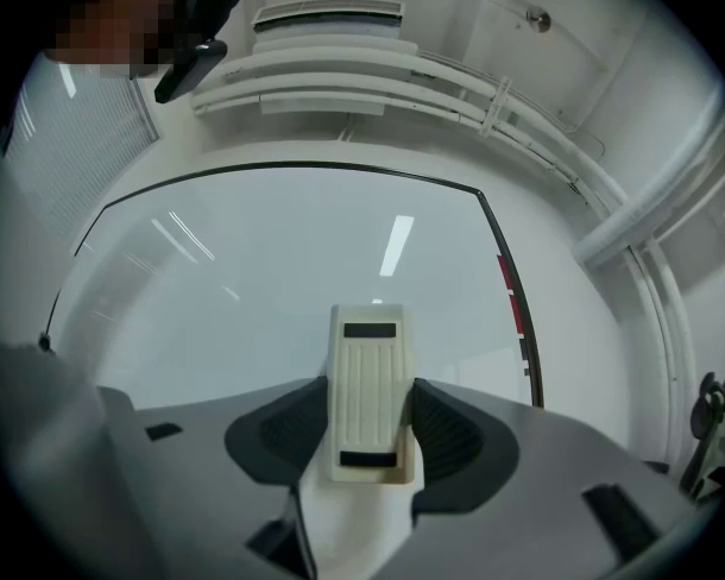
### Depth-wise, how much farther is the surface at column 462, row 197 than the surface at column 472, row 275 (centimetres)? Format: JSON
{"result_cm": 7.4}

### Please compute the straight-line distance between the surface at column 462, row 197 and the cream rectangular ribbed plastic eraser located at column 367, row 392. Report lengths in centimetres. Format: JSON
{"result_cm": 35.2}

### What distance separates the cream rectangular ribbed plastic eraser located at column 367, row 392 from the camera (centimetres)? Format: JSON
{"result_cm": 9.6}

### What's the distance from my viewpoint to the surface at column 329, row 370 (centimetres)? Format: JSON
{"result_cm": 9.9}

